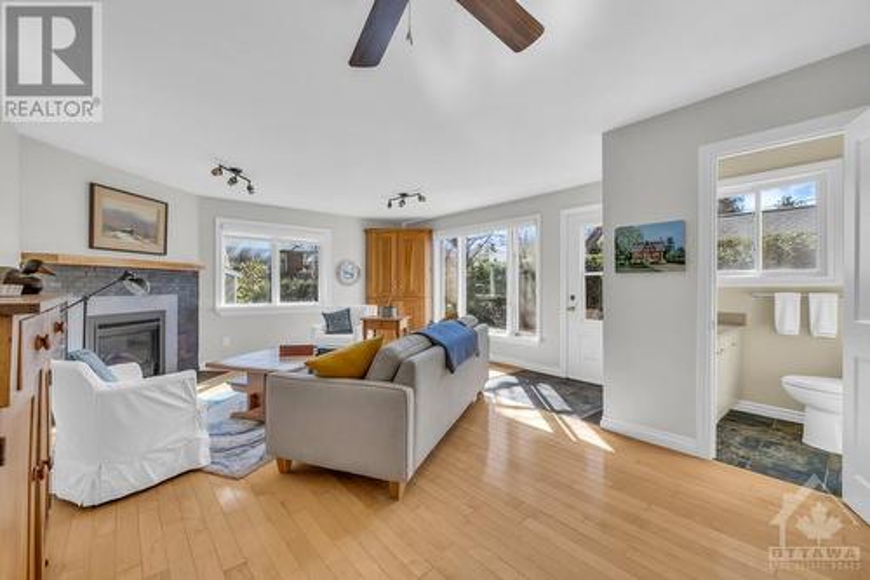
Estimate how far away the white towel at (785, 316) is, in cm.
289.6
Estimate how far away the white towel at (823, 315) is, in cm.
274.0
